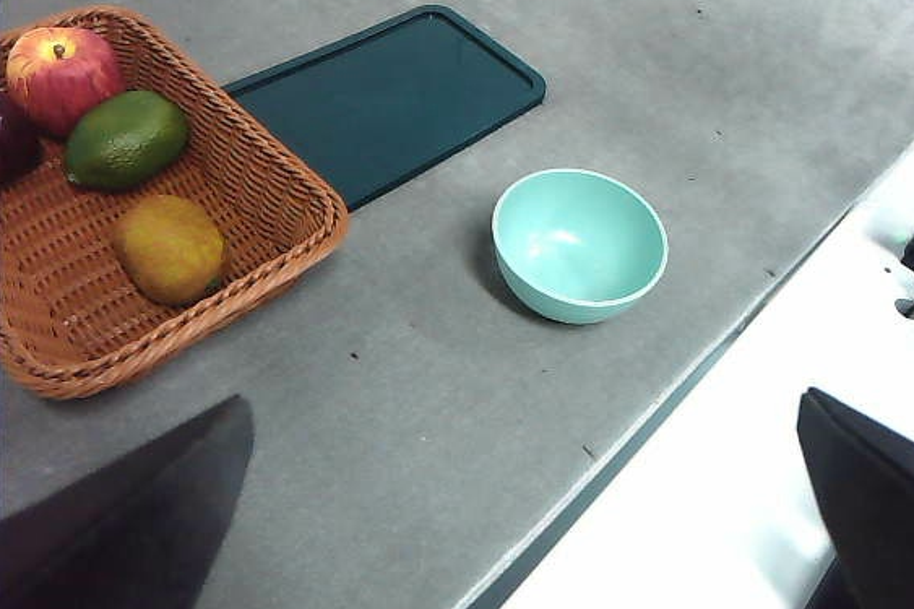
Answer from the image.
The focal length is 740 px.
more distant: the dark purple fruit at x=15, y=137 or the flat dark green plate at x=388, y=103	flat dark green plate
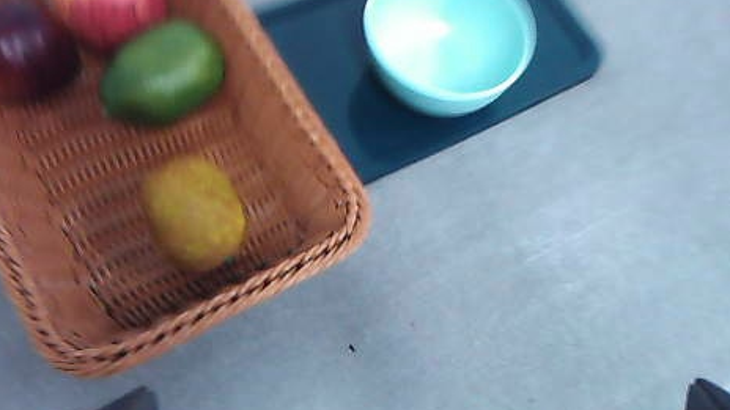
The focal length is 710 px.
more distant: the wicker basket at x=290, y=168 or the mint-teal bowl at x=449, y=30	mint-teal bowl
